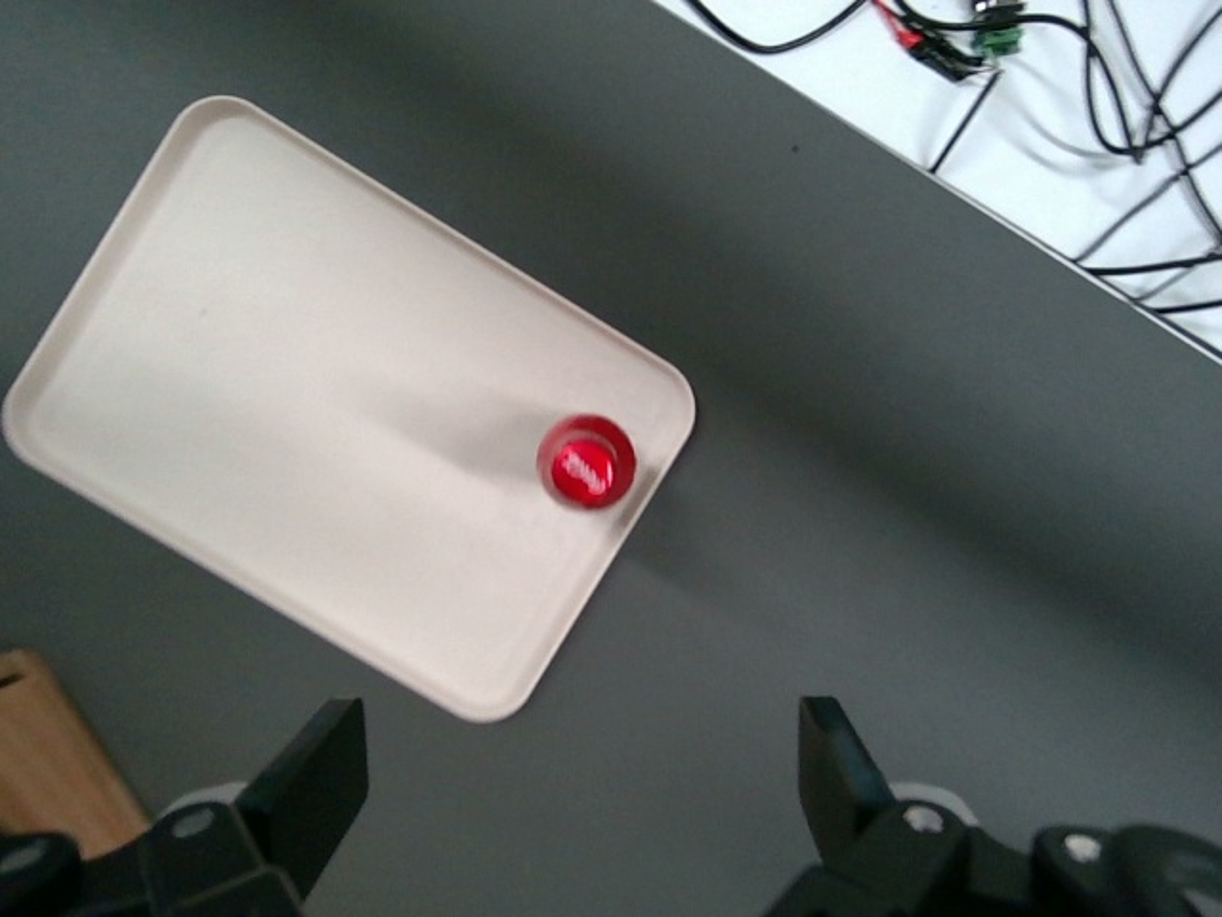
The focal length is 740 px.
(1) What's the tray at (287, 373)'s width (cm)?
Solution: 27.0 cm
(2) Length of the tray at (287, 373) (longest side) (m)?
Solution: 0.385 m
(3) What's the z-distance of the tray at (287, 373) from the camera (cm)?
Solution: 47.6 cm
